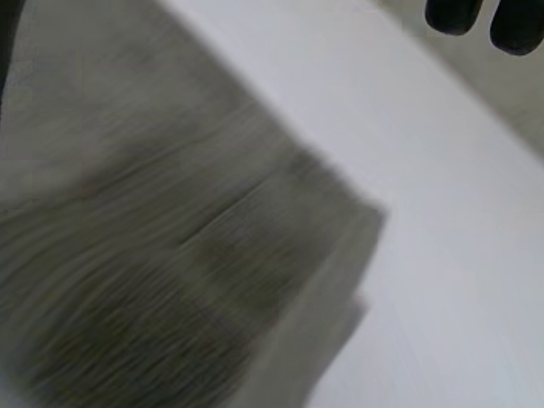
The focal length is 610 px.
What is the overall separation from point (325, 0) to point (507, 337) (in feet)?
1.122

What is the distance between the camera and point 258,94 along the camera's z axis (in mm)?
426

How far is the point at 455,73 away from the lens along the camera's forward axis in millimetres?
637

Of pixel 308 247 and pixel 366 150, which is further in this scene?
pixel 366 150

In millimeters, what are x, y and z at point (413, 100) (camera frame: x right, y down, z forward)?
(129, -95, 551)

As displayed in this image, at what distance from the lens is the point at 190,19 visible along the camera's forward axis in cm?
43.0

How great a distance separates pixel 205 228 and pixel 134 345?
0.268ft

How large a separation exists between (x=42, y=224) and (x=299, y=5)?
34.4 centimetres

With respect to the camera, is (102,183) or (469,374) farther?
(469,374)

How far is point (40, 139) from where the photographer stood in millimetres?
302

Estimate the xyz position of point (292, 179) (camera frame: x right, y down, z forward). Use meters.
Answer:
(0.013, -0.016, 0.395)

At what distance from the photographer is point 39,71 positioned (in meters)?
0.325

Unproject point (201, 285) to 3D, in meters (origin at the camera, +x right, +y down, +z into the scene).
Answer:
(-0.036, 0.041, 0.309)

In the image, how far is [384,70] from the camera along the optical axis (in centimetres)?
55.7

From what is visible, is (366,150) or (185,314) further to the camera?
(366,150)

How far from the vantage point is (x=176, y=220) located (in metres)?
0.324

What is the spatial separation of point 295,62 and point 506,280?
234mm

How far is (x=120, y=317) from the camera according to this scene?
0.901 ft

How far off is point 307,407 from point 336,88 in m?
0.274

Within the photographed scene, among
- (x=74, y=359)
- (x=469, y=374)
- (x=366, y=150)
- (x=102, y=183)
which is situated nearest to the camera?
(x=74, y=359)

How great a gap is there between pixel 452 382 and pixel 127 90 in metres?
0.259

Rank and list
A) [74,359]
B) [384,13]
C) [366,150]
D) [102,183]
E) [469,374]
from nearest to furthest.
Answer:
[74,359] < [102,183] < [469,374] < [366,150] < [384,13]

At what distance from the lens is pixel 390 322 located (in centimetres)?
36.8
